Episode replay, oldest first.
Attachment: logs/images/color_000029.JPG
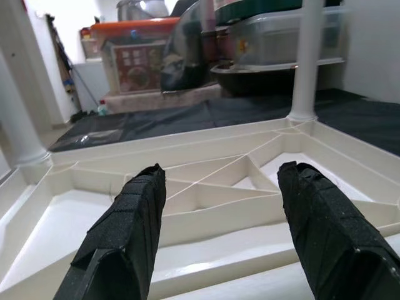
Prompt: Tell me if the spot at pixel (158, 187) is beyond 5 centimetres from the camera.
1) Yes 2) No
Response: 1

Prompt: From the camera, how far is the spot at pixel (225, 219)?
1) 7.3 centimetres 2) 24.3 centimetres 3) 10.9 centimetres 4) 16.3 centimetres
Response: 2

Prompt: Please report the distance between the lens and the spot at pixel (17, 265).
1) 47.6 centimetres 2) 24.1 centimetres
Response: 2

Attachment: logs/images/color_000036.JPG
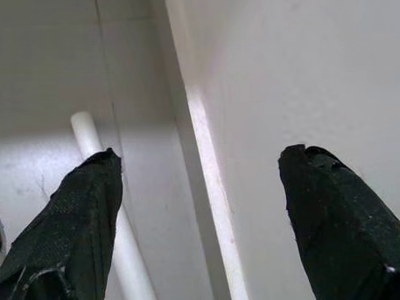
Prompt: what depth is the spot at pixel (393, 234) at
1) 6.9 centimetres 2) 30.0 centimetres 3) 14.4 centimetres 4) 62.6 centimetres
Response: 1

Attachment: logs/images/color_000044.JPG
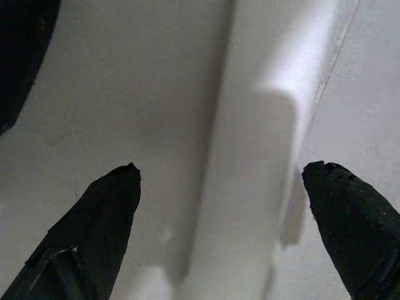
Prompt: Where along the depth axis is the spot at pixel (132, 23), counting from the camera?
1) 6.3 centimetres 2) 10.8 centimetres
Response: 2

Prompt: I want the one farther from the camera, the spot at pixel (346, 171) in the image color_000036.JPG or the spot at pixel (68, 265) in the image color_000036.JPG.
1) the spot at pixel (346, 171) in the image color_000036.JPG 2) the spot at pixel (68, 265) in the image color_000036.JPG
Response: 1

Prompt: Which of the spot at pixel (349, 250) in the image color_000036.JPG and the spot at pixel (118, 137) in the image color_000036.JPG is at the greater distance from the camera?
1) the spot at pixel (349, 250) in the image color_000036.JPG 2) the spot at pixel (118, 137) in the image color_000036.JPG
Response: 2

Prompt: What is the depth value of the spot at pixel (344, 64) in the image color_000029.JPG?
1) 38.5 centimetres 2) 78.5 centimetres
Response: 2

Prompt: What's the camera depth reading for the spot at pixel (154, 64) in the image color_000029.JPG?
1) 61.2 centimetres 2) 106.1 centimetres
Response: 2

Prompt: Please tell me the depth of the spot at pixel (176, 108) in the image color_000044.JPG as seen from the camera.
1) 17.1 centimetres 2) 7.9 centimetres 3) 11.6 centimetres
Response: 3

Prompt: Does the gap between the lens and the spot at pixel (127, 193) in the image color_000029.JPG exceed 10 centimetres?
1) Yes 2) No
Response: 2

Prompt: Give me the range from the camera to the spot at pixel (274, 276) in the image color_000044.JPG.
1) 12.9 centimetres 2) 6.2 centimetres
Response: 1

